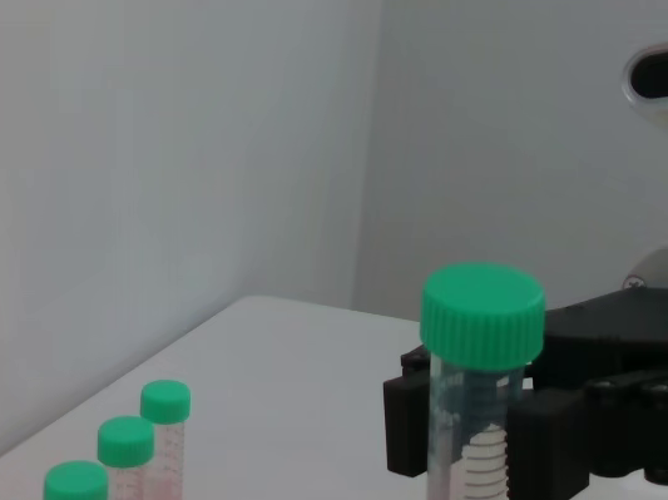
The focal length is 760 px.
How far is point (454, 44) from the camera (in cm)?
113.5
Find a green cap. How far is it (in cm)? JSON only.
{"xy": [75, 485], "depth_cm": 25.2}
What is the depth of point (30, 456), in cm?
48.4
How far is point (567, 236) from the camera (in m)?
1.13
